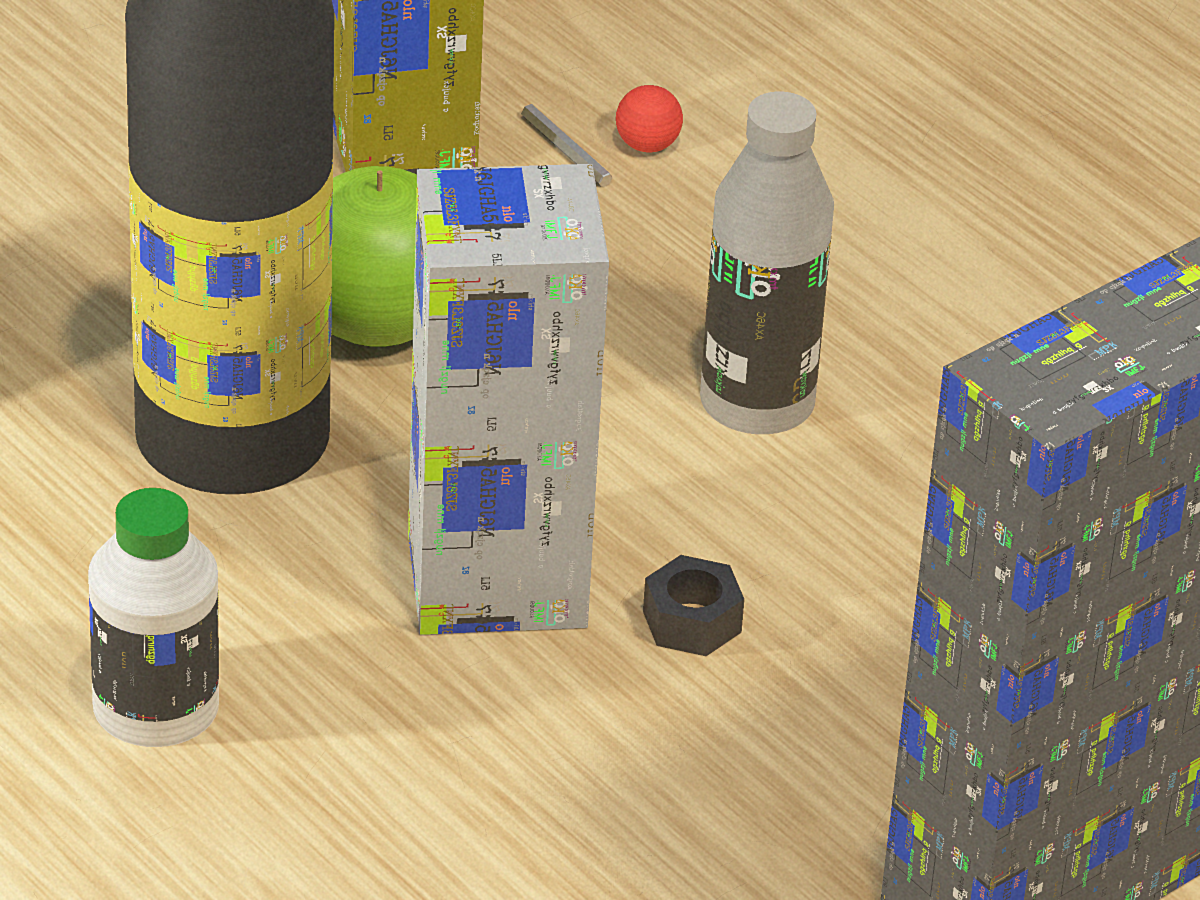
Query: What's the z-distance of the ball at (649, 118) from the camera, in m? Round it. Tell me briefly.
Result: About 2.4 m from the camera.
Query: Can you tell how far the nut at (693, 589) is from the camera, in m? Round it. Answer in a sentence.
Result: That's 2.1 m.
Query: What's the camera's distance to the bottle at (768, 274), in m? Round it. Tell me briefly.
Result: 2.2 m.
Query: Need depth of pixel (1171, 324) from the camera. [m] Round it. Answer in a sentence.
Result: It's about 1.8 m away.
